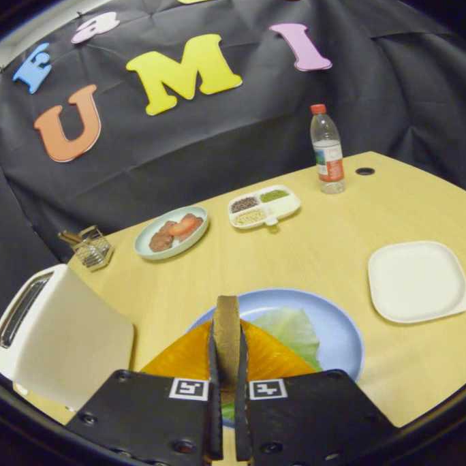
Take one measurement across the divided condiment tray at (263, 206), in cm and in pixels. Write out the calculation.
Real size ≈ 16.4 cm
Opposite edges: (229, 219), (297, 197)
Size in pixels = sqrt((297 - 229)^2 + (219 - 197)^2) = 71 px
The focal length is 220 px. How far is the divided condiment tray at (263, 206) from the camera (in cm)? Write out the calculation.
Distance from the camera = focal length * real size / size in pixels = 220 * 16.4 / 71 = 50.8 cm
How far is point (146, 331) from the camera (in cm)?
26.4
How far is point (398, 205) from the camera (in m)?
0.348
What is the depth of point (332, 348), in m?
0.167
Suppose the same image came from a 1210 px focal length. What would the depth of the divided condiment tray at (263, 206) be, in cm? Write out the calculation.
Distance from the camera = focal length * real size / size in pixels = 1210 * 16.4 / 71 = 279.5 cm
